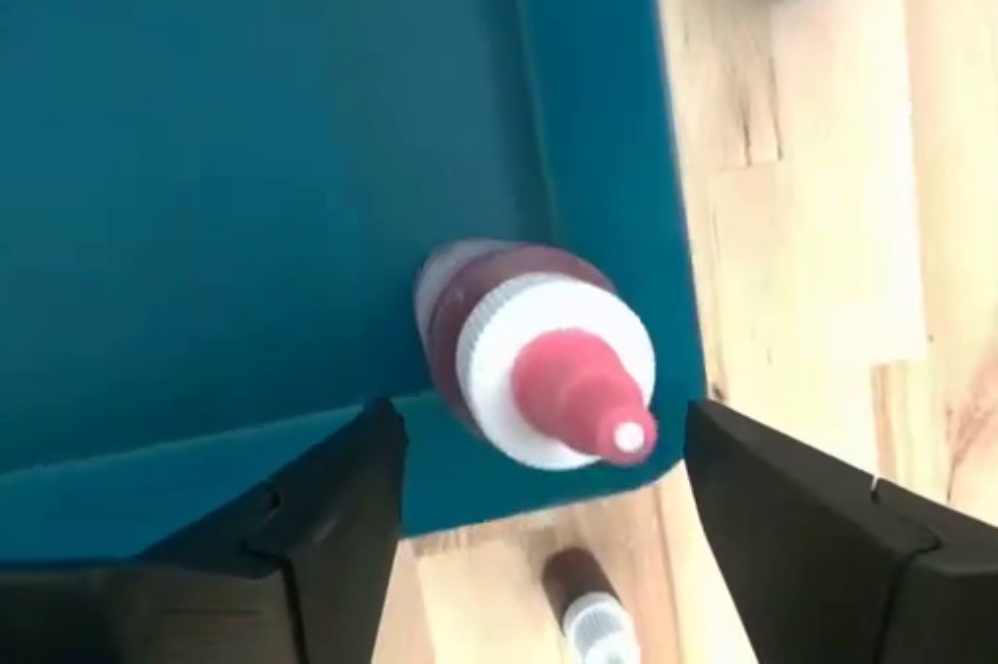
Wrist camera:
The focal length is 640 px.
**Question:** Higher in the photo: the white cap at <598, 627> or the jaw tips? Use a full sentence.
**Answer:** In the photo, the jaw tips appear higher than the white cap at <598, 627>.

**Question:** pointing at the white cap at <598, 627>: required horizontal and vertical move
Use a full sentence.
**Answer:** The in-plane displacement between the gripper axis and the white cap at <598, 627> amounts to 1.9 cm right and 7.9 cm down.

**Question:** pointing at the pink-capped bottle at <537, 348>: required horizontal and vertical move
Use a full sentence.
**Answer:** The in-plane displacement between the gripper axis and the pink-capped bottle at <537, 348> amounts to 0.4 cm left and 2.1 cm up.

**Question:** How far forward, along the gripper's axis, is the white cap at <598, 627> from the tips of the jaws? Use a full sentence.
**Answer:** Along the gripper's pointing direction, the white cap at <598, 627> lies ahead of the fingertips by 3.2 cm.

